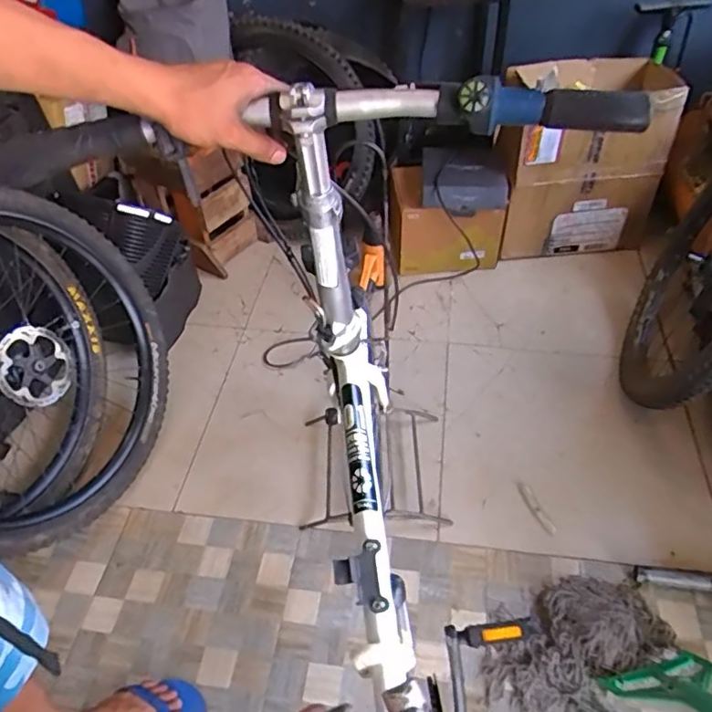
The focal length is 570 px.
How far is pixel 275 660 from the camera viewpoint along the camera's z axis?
1062mm

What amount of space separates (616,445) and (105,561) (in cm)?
117.3

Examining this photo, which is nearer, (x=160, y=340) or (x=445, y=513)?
(x=445, y=513)

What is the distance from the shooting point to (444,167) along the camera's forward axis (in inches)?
64.48

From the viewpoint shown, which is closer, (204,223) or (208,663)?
(208,663)

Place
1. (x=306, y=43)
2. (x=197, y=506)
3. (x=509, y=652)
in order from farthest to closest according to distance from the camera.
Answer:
(x=306, y=43) > (x=197, y=506) > (x=509, y=652)

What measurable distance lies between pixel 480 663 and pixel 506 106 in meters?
0.965

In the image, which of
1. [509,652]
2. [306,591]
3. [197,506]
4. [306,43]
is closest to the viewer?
[509,652]

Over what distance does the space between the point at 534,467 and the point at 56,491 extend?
41.59 inches

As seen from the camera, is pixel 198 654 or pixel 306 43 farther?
pixel 306 43

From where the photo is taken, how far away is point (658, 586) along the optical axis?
110.5 centimetres

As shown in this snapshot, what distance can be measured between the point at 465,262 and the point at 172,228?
821 millimetres

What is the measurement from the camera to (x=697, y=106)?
1.674 m

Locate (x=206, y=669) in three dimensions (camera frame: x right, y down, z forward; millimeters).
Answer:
(-276, 581, 1062)

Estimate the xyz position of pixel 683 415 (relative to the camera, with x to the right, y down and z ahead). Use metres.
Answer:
(0.789, 0.144, 1.384)

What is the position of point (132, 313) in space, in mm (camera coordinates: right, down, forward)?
(-533, -101, 1369)

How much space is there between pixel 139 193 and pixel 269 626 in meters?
1.320

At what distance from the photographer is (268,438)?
1.424 metres

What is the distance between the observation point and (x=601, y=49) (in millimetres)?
1826

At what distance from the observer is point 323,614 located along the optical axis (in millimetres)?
1123

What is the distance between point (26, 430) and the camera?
124.8cm

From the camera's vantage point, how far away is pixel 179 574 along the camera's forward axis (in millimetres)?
1185

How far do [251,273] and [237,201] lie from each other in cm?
22.6
